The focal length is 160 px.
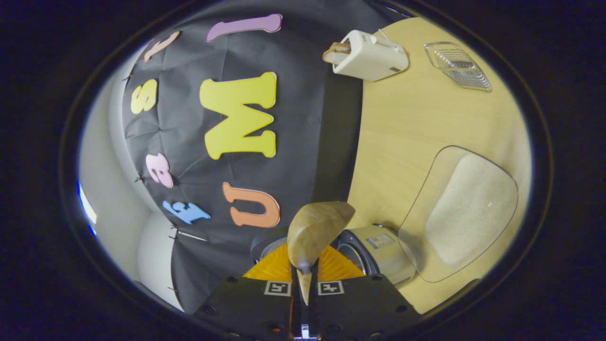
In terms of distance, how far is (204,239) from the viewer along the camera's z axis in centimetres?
91.8

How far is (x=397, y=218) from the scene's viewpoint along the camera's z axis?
1.330 ft

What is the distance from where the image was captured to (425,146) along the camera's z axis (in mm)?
287

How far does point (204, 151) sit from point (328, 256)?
66.4 cm

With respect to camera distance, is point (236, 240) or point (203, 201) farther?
point (236, 240)

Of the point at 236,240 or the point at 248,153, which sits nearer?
the point at 248,153

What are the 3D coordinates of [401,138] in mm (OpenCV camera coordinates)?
(301, -155, 373)

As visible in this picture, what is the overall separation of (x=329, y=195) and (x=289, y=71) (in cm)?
63.8

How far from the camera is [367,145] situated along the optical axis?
21.79 inches

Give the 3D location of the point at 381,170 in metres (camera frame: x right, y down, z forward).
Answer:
(0.282, -0.057, 0.486)

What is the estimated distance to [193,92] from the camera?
38.4cm

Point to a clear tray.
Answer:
(428,199)

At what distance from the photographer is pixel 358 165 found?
2.071 feet

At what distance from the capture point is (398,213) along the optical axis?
0.40 meters

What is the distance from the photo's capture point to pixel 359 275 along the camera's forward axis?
0.08m

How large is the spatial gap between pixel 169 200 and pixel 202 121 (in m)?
0.65

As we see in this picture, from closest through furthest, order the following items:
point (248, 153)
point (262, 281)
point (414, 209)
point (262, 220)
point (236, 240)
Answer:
point (262, 281), point (414, 209), point (248, 153), point (262, 220), point (236, 240)
